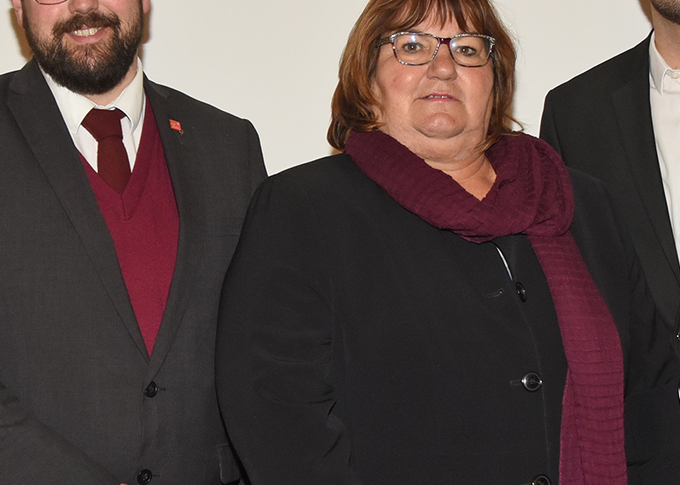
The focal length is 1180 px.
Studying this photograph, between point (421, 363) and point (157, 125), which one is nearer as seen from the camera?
point (421, 363)

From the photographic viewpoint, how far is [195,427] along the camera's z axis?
233 cm

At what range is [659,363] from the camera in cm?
239

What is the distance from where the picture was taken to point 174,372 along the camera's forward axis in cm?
230

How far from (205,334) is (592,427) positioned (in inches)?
30.0

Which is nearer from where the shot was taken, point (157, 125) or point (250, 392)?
point (250, 392)

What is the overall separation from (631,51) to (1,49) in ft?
5.56

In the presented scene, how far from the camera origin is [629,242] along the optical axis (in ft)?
8.12

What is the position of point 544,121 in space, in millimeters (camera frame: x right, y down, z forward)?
(525, -311, 3070)

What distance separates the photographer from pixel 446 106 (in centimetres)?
225

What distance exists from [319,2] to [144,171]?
107cm

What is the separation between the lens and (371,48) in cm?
230

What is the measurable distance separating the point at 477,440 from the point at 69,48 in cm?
113

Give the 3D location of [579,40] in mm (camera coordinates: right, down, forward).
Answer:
(678, -574, 3392)

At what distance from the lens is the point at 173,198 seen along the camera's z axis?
97.2 inches

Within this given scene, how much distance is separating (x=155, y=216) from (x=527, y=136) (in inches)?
30.4

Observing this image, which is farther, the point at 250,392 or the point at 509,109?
the point at 509,109

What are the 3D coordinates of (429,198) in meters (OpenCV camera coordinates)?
(0.16, -0.08, 2.16)

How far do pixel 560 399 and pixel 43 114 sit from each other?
116 centimetres

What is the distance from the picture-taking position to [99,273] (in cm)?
226

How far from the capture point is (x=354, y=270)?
2130 mm
